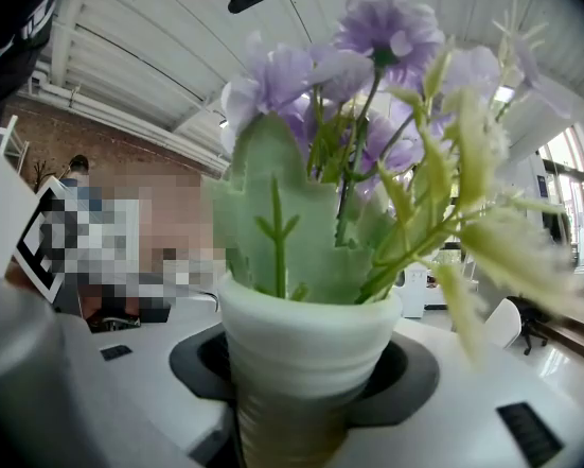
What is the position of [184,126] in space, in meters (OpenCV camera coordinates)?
(-1.578, -1.533, 1.847)

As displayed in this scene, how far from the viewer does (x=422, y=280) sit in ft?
5.97

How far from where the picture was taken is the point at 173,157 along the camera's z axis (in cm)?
222.1

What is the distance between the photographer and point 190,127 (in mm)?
2124

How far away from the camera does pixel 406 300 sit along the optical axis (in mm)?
1915

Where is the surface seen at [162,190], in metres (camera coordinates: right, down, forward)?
(-2.039, -0.669, 2.124)

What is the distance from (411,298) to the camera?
1.88 meters

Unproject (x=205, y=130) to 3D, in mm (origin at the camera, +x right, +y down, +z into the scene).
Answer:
(-1478, -1718, 2245)

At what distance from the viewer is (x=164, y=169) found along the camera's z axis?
212.4cm

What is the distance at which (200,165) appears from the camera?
2692 millimetres

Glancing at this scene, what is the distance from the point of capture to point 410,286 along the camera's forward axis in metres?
1.90

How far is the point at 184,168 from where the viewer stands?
242.9 cm
